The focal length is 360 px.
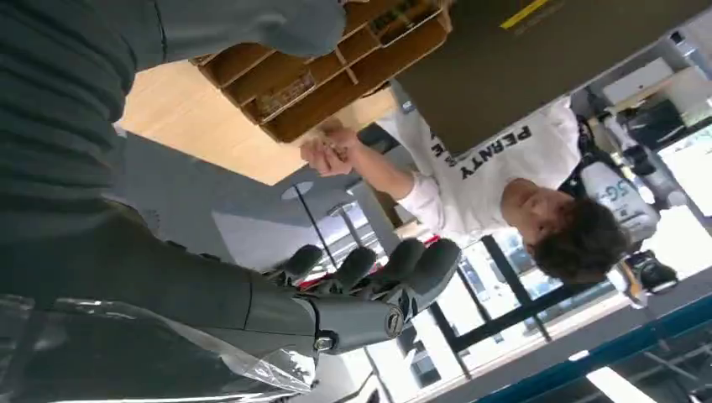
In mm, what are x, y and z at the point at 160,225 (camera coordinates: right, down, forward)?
(-643, 70, 1186)

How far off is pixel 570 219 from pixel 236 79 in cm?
77.8

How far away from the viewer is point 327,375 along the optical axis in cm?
496.7

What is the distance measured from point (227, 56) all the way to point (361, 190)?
343.5 cm

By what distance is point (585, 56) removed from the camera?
378 millimetres

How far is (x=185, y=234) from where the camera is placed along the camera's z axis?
122.8 centimetres

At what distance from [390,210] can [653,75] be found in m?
1.894

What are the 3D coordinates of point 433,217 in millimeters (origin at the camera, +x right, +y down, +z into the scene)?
(219, 37, 1034)

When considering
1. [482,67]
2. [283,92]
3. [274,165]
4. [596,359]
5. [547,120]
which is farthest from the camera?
[596,359]

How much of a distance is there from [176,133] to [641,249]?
2175 millimetres

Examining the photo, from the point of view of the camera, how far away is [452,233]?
3.520 feet

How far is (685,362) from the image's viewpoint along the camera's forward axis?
311.9 cm

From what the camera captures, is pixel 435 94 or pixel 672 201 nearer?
pixel 435 94

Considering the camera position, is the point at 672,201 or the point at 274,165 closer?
the point at 274,165

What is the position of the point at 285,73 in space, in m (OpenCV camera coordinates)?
(-0.063, -0.114, 0.317)

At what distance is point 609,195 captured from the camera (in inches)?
69.25

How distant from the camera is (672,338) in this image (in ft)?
10.281

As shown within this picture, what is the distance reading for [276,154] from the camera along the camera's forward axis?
27.23 inches

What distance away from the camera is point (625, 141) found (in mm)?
1867

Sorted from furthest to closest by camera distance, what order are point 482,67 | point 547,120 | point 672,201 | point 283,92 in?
point 672,201
point 547,120
point 482,67
point 283,92

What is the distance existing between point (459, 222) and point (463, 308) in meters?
4.312

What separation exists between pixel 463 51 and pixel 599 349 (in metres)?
3.896

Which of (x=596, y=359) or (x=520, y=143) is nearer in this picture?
(x=520, y=143)
